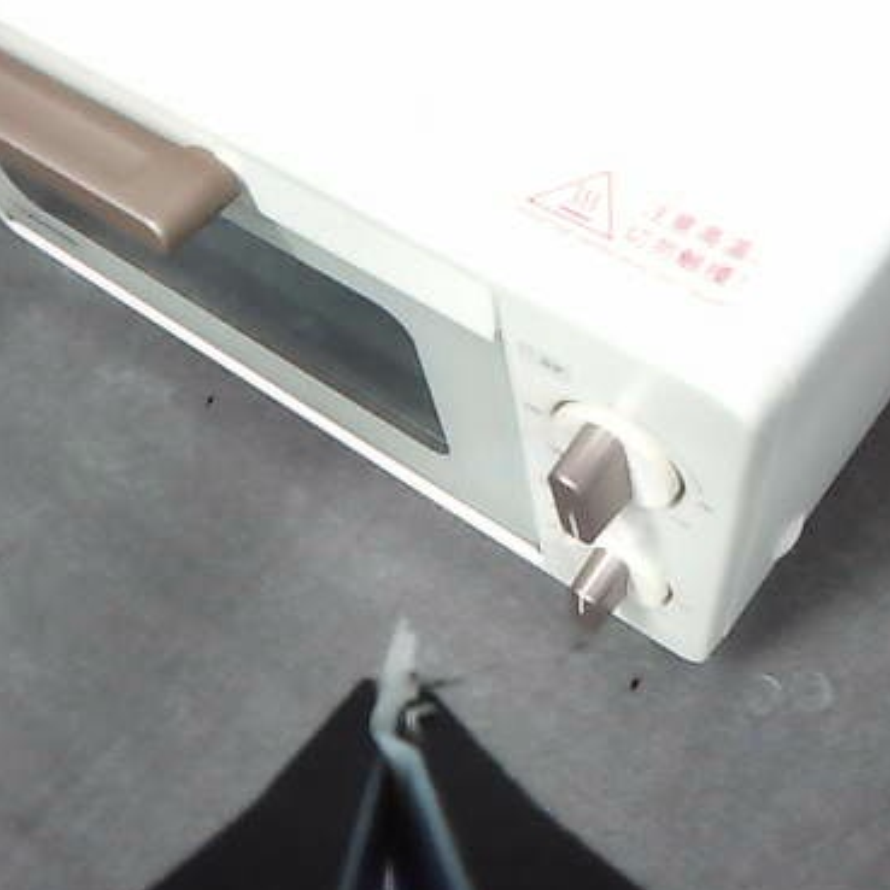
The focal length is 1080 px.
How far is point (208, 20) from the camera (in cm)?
28.0
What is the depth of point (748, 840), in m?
0.363
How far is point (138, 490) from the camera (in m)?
0.461
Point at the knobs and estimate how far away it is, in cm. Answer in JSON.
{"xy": [594, 481], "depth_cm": 25.1}
